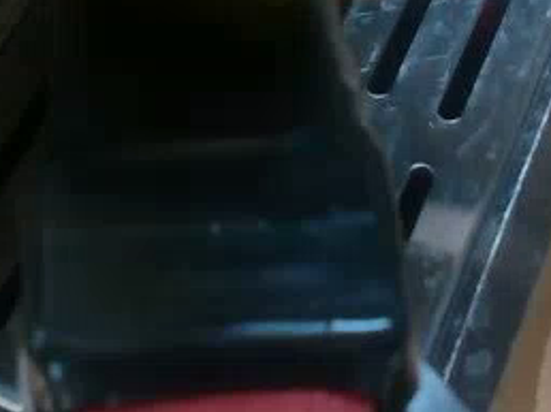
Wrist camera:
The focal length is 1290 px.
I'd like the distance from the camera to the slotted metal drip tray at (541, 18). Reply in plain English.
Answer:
The slotted metal drip tray at (541, 18) lies at roughly 28.1 centimetres from the camera.
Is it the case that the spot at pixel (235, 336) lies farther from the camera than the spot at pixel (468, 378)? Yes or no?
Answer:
No.
